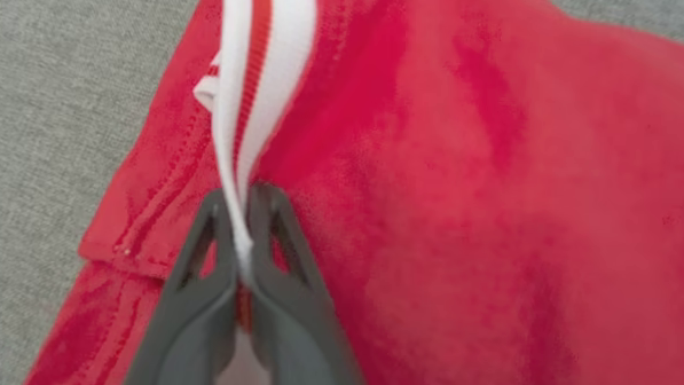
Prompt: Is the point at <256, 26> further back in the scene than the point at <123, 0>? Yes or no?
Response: no

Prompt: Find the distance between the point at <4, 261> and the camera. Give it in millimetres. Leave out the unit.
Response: 146

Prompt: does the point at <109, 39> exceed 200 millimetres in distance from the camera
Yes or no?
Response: no

